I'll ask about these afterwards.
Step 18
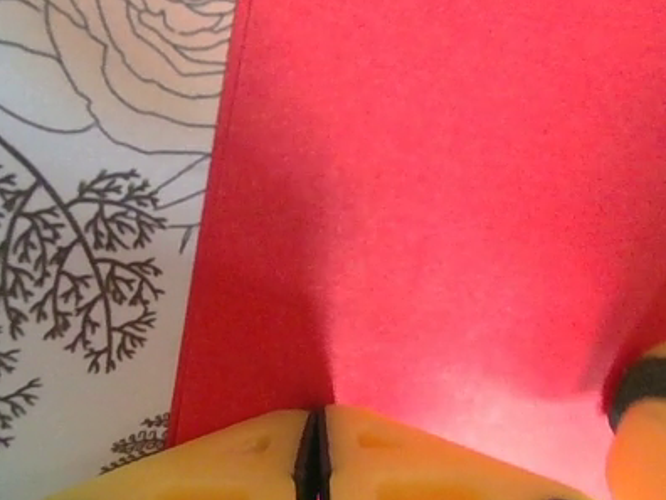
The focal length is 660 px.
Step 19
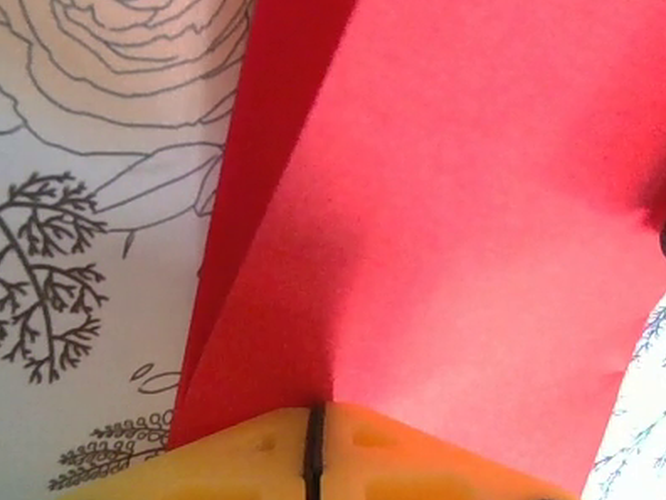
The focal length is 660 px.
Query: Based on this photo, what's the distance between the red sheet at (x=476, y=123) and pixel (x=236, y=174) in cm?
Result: Around 3.0 centimetres.
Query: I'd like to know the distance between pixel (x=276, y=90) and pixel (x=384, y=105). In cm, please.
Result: 1.2 centimetres
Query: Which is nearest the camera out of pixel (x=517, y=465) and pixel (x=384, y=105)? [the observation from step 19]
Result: pixel (x=384, y=105)
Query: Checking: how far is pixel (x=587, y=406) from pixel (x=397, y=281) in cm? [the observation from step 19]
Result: That's roughly 6.6 centimetres.
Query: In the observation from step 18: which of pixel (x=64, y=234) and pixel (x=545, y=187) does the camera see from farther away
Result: Pixel (x=545, y=187) sits farther back.
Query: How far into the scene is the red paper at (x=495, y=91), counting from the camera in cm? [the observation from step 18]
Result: The red paper at (x=495, y=91) sits about 8.4 centimetres away.
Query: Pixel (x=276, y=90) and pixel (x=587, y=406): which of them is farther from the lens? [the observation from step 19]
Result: I'd go with pixel (x=587, y=406).
